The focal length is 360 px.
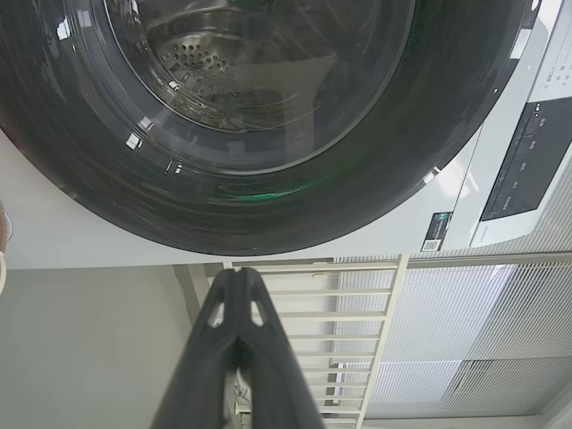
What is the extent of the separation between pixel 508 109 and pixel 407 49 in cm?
12.2

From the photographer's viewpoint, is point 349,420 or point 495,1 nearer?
point 495,1

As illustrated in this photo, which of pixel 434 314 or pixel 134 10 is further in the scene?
pixel 434 314

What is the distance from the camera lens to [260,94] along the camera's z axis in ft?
1.35

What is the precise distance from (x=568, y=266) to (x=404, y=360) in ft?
3.00

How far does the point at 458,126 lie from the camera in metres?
0.36

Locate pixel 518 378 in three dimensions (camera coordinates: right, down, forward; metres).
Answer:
(1.374, 0.977, 2.221)

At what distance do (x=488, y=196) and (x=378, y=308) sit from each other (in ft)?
4.59

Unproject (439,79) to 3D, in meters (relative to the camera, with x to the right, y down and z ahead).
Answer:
(0.134, -0.118, 0.346)

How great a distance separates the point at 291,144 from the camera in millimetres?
428

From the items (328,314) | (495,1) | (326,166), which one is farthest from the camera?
(328,314)

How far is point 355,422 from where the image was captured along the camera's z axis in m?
2.17

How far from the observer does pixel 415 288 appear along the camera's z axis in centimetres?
183.3

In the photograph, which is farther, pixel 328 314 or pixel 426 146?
pixel 328 314

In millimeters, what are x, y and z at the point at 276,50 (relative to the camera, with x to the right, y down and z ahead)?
(-11, -172, 396)

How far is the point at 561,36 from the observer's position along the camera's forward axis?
14.03 inches

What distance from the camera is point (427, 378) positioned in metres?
2.20

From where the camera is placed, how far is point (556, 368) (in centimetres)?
217.4

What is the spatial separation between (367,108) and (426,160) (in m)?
0.08

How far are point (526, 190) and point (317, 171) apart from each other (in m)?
0.23

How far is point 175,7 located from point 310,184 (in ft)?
0.76

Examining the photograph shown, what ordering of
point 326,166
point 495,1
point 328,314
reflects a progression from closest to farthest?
point 495,1, point 326,166, point 328,314

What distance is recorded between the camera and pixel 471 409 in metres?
2.38
